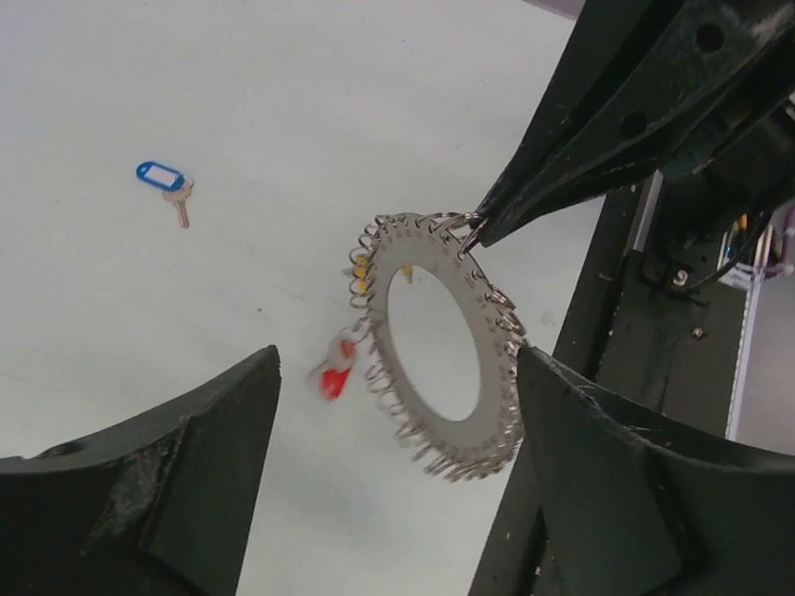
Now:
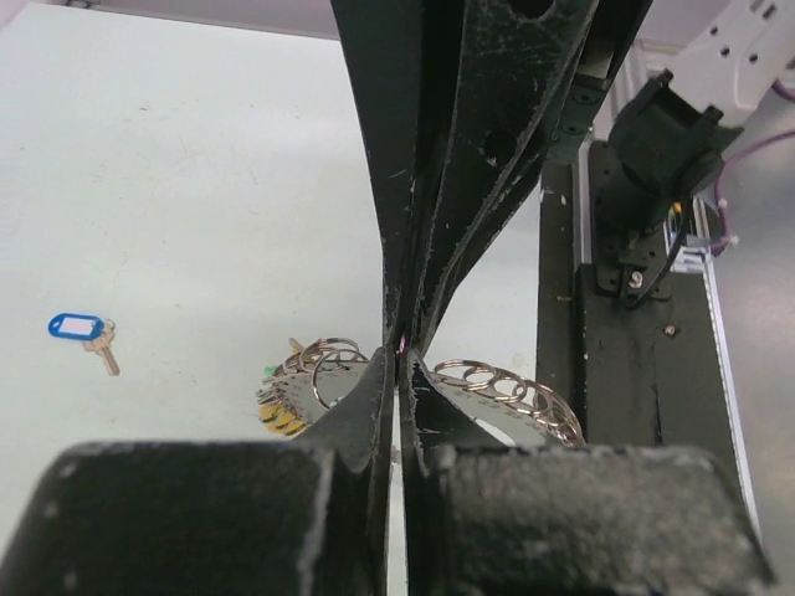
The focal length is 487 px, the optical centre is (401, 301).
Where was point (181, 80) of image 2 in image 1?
out of view
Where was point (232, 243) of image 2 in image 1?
[314, 141]
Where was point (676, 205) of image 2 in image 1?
[742, 220]
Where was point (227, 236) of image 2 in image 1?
[311, 133]
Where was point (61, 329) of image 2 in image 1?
[147, 175]
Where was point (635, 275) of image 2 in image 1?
[681, 273]
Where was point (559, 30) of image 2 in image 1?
moved
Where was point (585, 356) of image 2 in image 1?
[610, 333]
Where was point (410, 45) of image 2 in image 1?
moved
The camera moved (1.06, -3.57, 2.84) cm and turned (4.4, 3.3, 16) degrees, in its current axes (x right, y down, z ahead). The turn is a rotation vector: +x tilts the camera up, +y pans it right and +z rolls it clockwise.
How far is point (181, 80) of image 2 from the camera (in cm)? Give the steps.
Same point in image 1: out of view, so can't triangulate
Depth by eye ≈ 58.8 cm
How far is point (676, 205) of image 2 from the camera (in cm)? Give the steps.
Same point in image 1: (742, 220)
Lens distortion: small
Corrected for the turn = (742, 220) rotated by (-4.4, -3.3, -16) degrees = (669, 178)
Disparity in y = 178 - 205 = -27 px
Pixels from centre = 178 - 301 = -123 px
Depth = (focal length · move down - pixels from centre · move ahead) / disparity = (487 · (-3.57) - (-123) · 2.84) / (-27) = (-1738.59 - (-349.32)) / (-27) = -1389.27 / (-27) = 51.5 cm
